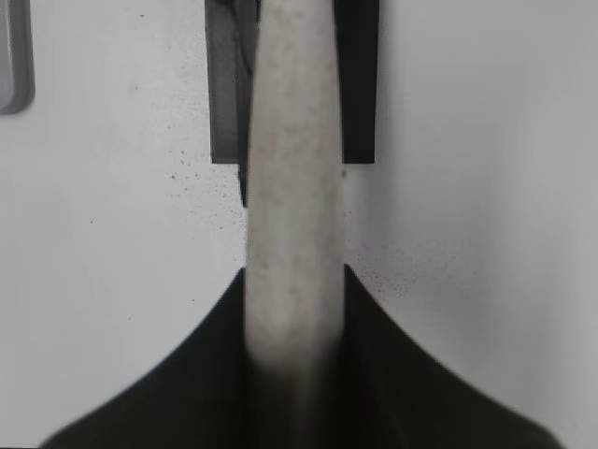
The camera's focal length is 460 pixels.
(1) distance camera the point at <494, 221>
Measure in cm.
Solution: 23.1 cm.
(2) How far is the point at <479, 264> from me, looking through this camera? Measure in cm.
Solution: 23.5 cm.
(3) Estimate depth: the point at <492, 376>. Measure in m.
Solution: 0.248 m.
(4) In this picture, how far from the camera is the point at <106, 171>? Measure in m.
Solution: 0.227 m.
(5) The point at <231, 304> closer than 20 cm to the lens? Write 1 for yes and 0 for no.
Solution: 1
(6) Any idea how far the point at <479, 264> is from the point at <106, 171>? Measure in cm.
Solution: 19.3 cm.
